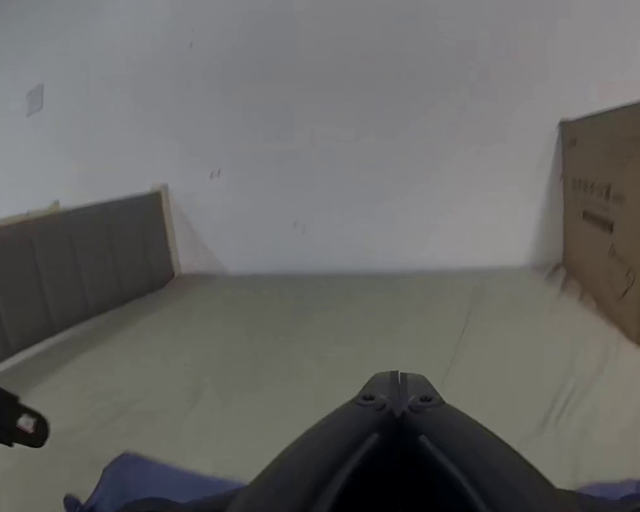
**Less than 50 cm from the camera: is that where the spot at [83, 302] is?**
nope

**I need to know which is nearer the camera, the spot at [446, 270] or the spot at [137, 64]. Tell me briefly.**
Closer: the spot at [446, 270]

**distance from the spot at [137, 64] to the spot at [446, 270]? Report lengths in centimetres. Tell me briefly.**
Somewhere around 156 cm.

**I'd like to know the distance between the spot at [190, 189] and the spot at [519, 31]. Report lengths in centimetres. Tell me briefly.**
approx 136 cm

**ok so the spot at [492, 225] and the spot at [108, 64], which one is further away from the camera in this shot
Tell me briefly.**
That's the spot at [108, 64].

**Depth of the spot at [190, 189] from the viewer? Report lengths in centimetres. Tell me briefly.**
The depth is 142 cm.

